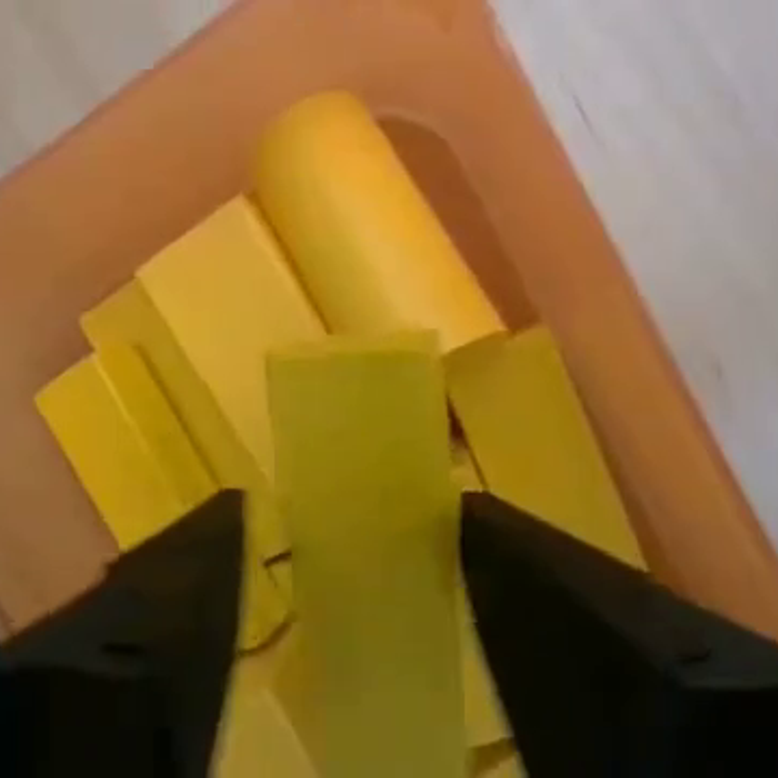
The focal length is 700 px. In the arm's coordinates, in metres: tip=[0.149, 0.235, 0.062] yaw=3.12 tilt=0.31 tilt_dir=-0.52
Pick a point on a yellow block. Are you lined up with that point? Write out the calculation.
Yellow block: at (353, 627)
Spot straight below the gripper: (362, 511)
Gap right in the picture ≈ 0.001 m
Gap up in the picture ≈ -0.013 m
Picture right, in the arm's axes = (cos(yaw), sin(yaw)) = (cos(3.12), sin(3.12)) = (-1.000, 0.022)
Picture up, in the arm's axes = (-sin(yaw), cos(yaw)) = (-0.022, -1.000)
Move = gap right × picture right + gap up × picture up = 0.001 × (-1.000, 0.022) + (-0.013) × (-0.022, -1.000) = (-0.001, 0.013) m
Target = tip + move = (0.149, 0.235) + (-0.001, 0.013) = (0.148, 0.248) m
Distance to move = √((-0.001)² + 0.013²) = 0.013 m
Lined up (within 0.02 m)? 0.013 < 0.02, so yes
